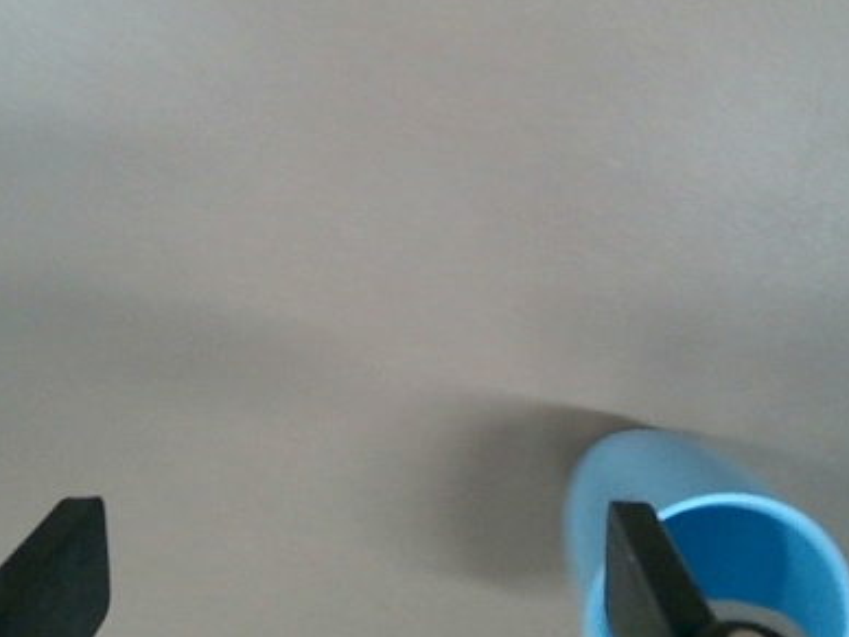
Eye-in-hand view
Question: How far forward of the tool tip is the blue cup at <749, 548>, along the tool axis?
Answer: 4.8 inches

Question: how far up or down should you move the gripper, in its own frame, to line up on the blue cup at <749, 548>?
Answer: down: 2.3 inches

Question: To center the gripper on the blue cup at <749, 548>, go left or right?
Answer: right

